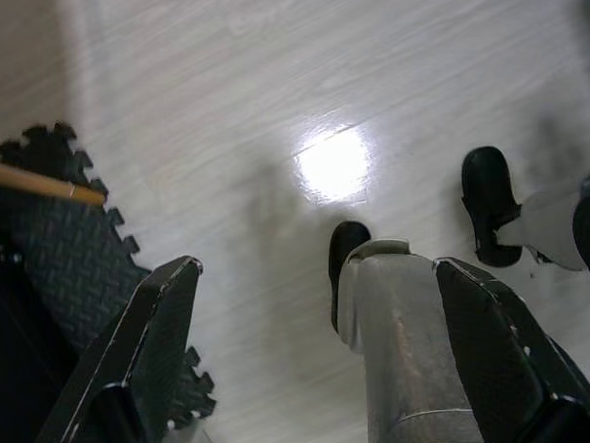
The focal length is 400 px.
Where in the image can you see the black foam mat? (Use "absent" if it's out of view.)

column 65, row 251

If you stretched a string from the pale wood-look floor at pixel column 270, row 103 straight to point column 267, row 185, how long would it be (centimeters)? (Use "absent" if it's out of view.)

about 13cm

